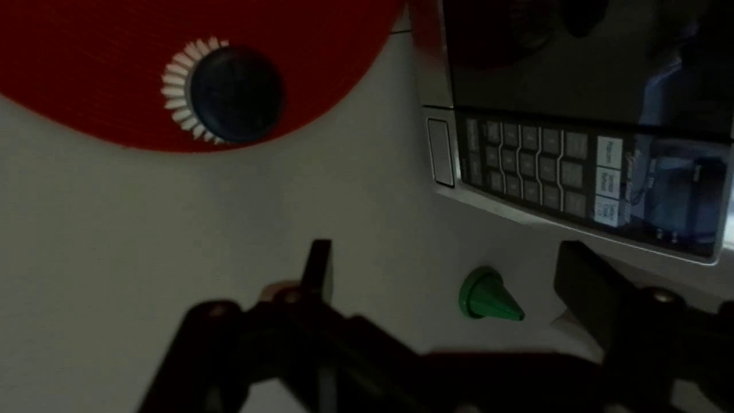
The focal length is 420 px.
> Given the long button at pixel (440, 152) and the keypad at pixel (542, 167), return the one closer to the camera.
The keypad.
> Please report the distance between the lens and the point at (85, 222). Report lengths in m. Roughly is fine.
0.29 m.
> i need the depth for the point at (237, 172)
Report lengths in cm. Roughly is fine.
34 cm.
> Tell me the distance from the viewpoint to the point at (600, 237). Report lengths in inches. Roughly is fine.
11 in.
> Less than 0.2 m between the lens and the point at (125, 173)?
No.
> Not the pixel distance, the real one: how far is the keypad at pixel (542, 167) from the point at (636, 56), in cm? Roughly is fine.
9 cm.
